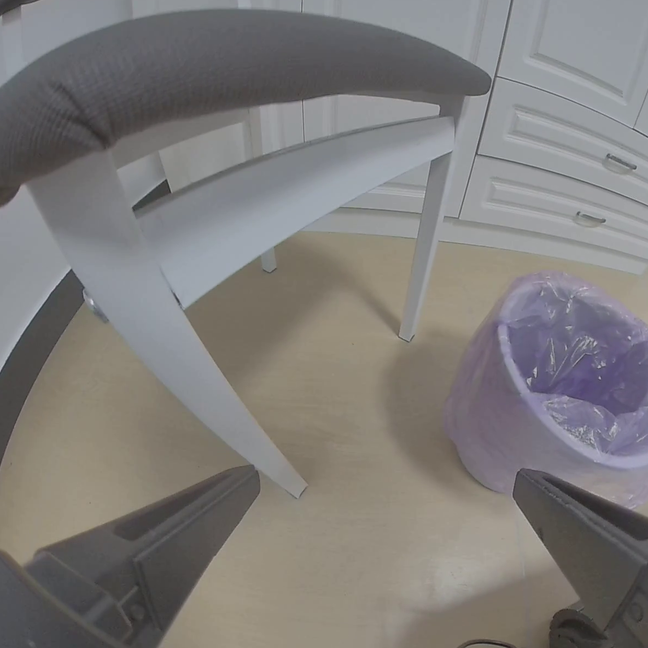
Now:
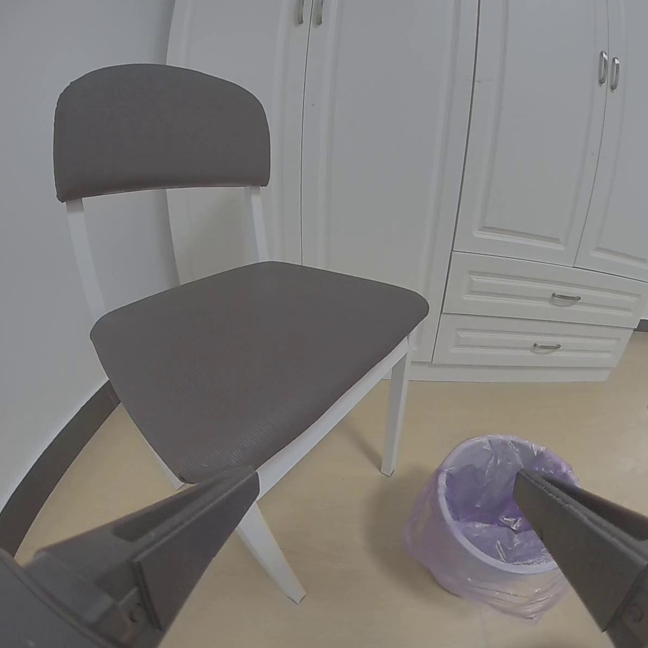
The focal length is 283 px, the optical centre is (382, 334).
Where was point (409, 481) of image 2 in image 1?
[434, 348]
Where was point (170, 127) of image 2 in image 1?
out of view
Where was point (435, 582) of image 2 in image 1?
[464, 472]
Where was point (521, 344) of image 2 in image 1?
[563, 210]
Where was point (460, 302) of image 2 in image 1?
[500, 142]
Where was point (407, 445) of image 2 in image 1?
[429, 308]
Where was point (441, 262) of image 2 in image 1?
hidden
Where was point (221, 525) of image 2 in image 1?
on the gripper
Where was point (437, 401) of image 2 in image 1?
[463, 264]
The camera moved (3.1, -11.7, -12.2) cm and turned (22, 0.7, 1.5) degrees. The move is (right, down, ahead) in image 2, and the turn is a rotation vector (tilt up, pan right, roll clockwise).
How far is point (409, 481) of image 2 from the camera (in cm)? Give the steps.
Same point in image 1: (434, 348)
Lens distortion: too large to triangulate
Estimated depth ≈ 61.1 cm
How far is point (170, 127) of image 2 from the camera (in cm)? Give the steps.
Same point in image 1: out of view, so can't triangulate
Estimated depth ≈ 31.0 cm
